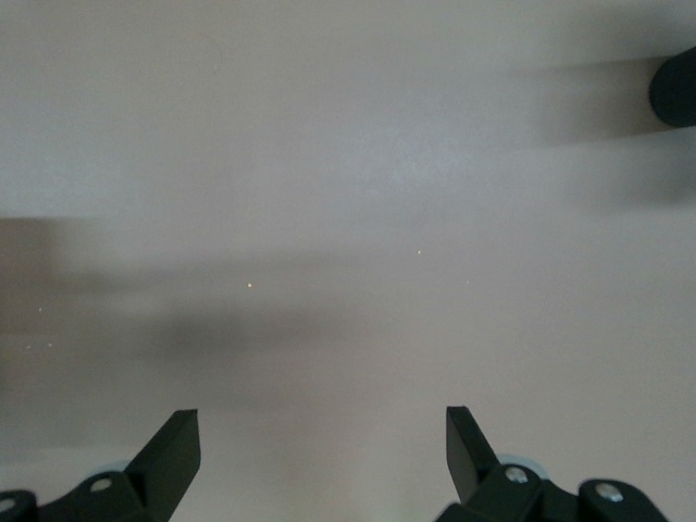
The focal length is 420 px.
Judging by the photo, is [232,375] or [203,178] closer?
[203,178]

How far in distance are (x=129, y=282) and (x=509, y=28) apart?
2.067 ft

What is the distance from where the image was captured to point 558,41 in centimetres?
55.1

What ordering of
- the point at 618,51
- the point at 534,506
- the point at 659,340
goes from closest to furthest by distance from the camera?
the point at 534,506 < the point at 618,51 < the point at 659,340

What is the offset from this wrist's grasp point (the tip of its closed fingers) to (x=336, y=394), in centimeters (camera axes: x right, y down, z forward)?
(-1.0, 13.6, 46.3)

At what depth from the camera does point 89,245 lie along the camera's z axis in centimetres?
60.0

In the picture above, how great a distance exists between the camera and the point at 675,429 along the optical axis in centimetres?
62.7

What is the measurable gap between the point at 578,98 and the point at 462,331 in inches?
13.95

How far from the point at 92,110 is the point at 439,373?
61.4 cm

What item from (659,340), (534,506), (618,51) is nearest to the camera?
(534,506)

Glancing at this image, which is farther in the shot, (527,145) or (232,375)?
(232,375)

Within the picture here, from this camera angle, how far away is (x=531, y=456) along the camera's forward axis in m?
0.637

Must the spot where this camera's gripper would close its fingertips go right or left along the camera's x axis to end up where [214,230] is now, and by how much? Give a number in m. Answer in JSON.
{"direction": "left", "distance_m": 0.181}

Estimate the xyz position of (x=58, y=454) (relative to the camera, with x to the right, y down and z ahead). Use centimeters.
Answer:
(-45.5, 29.8, 64.8)

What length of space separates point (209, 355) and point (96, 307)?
0.179 m

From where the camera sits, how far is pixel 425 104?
566 millimetres

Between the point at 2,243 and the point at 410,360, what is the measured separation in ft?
2.013

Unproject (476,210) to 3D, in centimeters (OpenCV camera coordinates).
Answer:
(17.6, -7.3, 58.6)

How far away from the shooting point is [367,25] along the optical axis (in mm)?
552

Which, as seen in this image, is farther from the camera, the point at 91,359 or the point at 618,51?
the point at 91,359

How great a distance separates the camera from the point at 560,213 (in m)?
0.584

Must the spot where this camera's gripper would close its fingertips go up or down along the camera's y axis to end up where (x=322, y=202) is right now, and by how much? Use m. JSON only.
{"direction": "up", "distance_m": 0.143}

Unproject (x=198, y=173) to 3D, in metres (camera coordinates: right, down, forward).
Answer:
(-0.212, -0.124, 0.584)

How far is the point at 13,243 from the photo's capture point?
60.0cm

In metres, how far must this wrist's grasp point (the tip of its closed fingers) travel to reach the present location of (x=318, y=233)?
0.443

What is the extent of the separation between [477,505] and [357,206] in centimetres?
51.7

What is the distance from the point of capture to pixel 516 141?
57.1cm
